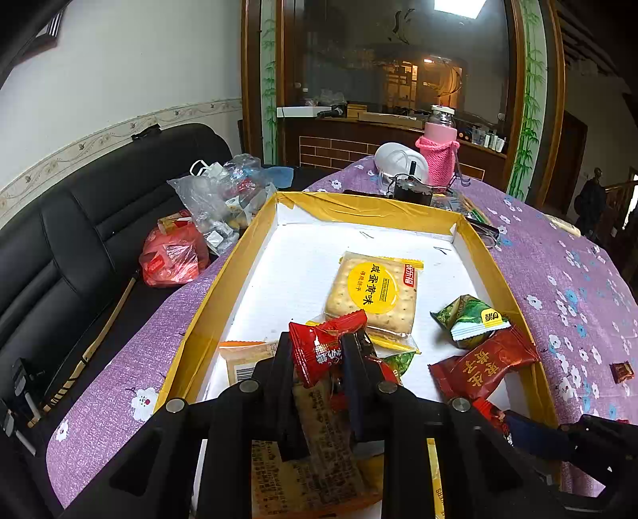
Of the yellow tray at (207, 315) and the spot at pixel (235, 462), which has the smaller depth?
That would be the spot at pixel (235, 462).
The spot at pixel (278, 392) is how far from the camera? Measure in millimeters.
It's 78 mm away.
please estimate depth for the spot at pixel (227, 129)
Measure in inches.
Around 54.7 in.
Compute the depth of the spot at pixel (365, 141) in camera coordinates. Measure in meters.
1.046 m, roughly.
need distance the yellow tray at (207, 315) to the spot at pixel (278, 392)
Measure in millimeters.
Approximately 94 mm.
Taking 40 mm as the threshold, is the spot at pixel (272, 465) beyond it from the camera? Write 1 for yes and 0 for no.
1
